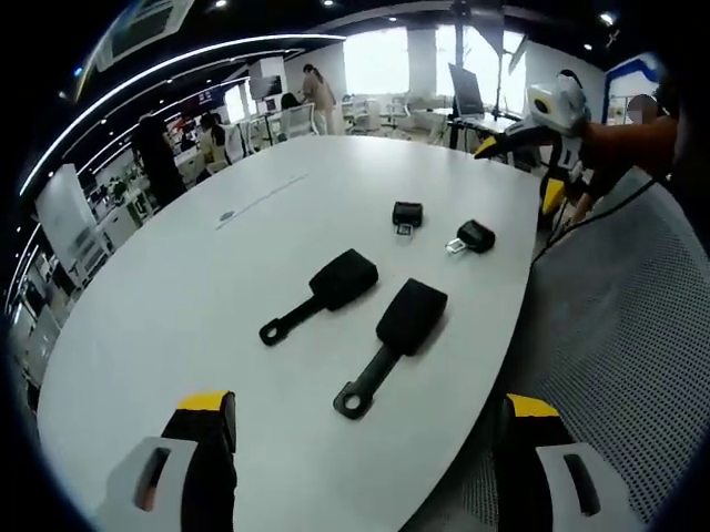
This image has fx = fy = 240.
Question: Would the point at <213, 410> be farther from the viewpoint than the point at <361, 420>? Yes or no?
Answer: no

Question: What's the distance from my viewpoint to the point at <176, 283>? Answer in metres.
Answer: ~0.314 metres

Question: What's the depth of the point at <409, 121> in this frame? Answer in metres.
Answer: ~3.238 metres

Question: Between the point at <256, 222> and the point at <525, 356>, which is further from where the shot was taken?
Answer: the point at <256, 222>

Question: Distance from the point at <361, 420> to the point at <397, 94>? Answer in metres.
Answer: ~4.436 metres

